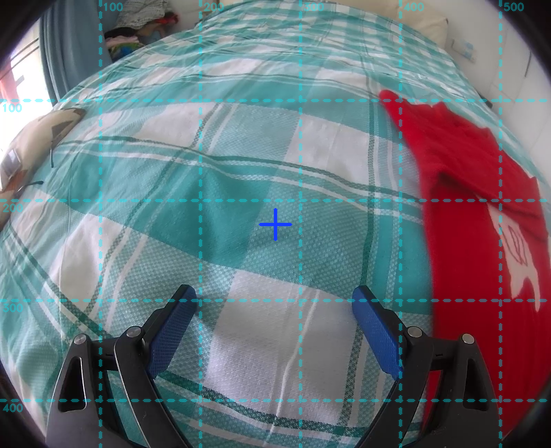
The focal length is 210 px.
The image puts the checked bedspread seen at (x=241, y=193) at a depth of 15 centimetres.
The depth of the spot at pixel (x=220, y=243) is 13 centimetres.
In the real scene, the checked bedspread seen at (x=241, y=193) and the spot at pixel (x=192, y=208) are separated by 4 centimetres, point to point.
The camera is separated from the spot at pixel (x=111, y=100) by 27 centimetres.
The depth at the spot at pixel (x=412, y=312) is 11 centimetres.
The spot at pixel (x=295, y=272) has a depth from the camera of 12 centimetres.
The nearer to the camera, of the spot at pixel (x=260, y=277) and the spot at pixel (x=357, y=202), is the spot at pixel (x=260, y=277).
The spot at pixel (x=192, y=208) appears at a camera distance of 14 centimetres.
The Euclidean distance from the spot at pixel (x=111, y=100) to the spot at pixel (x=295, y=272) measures 46 centimetres.
